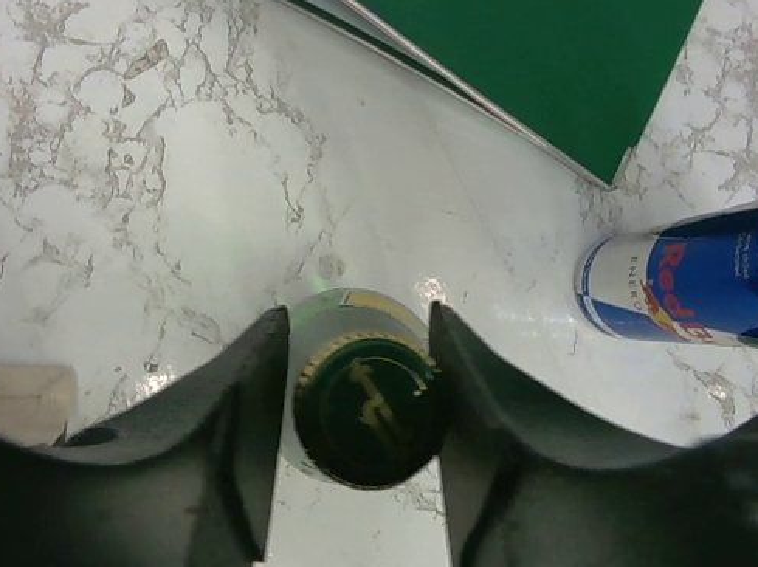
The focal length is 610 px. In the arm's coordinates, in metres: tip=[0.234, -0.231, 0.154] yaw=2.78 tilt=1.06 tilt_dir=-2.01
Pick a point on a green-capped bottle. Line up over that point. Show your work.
Green-capped bottle: pixel (366, 403)
Spot straight below the gripper: (356, 323)
Error right in the image ≈ -0.003 m
Error up in the image ≈ -0.016 m
Image right, in the arm's axes = (cos(yaw), sin(yaw)) = (cos(2.78), sin(2.78)) = (-0.935, 0.354)
Image up, in the arm's axes = (-sin(yaw), cos(yaw)) = (-0.354, -0.935)
Move = error right · image right + error up · image up = -0.003 · (-0.935, 0.354) + (-0.016) · (-0.354, -0.935) = (0.008, 0.014) m
New position = tip + move = (0.234, -0.231) + (0.008, 0.014) = (0.242, -0.217) m
Length of the move = √(0.008² + 0.014²) = 0.016 m
Lined up before the move (within 0.02 m)? 0.016 < 0.02, so yes
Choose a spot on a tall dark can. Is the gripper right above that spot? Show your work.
Tall dark can: pixel (755, 274)
Spot straight below the gripper: (356, 323)
Error right in the image ≈ 0.127 m
Error up in the image ≈ 0.016 m
Image right, in the arm's axes = (cos(yaw), sin(yaw)) = (cos(2.78), sin(2.78)) = (-0.935, 0.354)
Image up, in the arm's axes = (-sin(yaw), cos(yaw)) = (-0.354, -0.935)
Move = error right · image right + error up · image up = 0.127 · (-0.935, 0.354) + 0.016 · (-0.354, -0.935) = (-0.124, 0.030) m
New position = tip + move = (0.234, -0.231) + (-0.124, 0.030) = (0.110, -0.201) m
Length of the move = √((-0.124)² + 0.030²) = 0.128 m
Lined up (within 0.02 m)? 0.128 ≥ 0.02, so no
